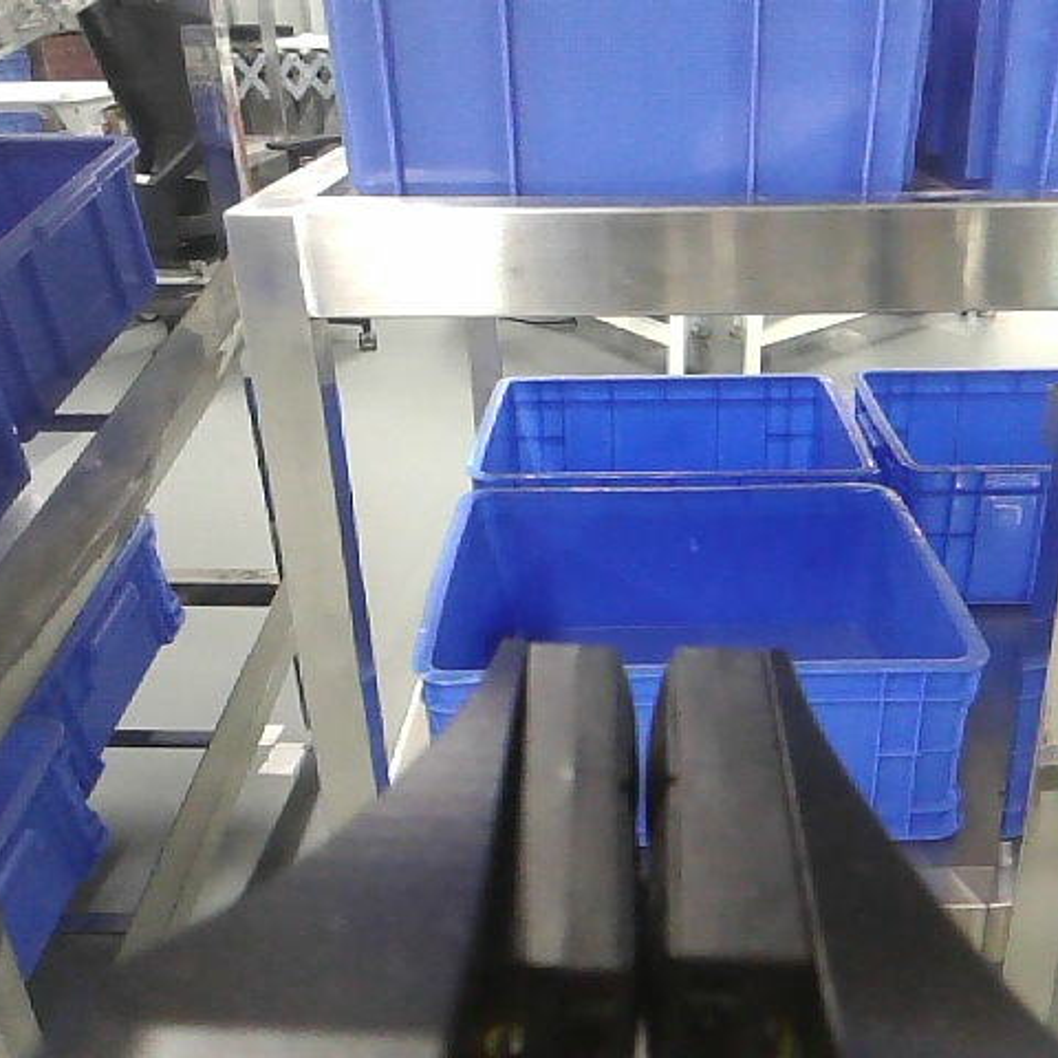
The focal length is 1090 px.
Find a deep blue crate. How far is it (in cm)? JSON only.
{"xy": [814, 571], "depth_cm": 109.4}
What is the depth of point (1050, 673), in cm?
68.1
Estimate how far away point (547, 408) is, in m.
1.391
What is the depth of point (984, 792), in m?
0.898
